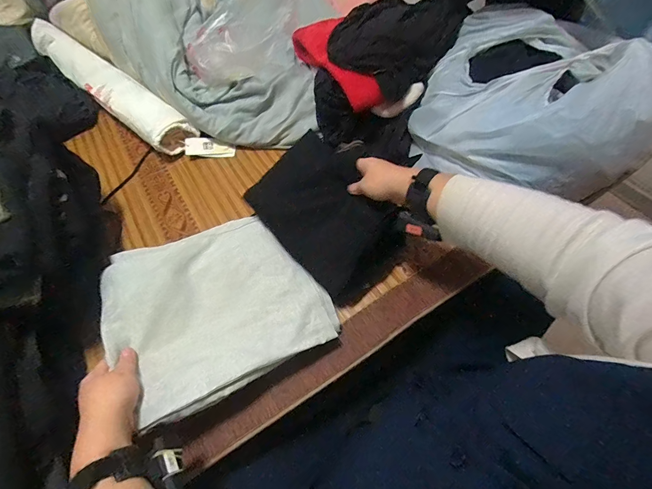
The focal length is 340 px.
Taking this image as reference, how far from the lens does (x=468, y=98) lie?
1.857 ft

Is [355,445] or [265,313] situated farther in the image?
[265,313]

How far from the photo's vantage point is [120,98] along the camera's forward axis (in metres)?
0.786

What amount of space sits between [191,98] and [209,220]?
0.293 meters

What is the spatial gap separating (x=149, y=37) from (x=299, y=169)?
1.820 ft

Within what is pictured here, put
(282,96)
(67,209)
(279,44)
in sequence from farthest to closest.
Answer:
(279,44), (282,96), (67,209)

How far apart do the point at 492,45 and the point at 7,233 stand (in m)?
0.835

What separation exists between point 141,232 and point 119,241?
43 millimetres

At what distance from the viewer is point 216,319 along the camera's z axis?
20.75 inches

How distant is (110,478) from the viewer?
12.76 inches

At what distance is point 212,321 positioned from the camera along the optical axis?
0.524 metres

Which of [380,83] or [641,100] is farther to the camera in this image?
[380,83]

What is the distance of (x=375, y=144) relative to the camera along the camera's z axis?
68.3 cm

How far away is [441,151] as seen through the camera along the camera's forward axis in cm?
57.6

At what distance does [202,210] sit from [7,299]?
0.338 metres

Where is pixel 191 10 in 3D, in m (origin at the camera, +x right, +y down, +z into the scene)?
(-0.366, -0.635, 0.917)

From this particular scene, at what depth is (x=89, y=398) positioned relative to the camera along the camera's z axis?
0.393 m

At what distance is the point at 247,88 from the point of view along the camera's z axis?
776 mm

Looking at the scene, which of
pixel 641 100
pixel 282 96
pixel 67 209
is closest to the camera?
pixel 641 100

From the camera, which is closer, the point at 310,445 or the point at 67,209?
the point at 310,445

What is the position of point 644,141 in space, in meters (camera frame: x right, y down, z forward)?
(0.420, -0.135, 0.445)

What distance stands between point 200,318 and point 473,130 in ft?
1.702

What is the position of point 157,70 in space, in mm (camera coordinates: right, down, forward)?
(-388, -401, 780)
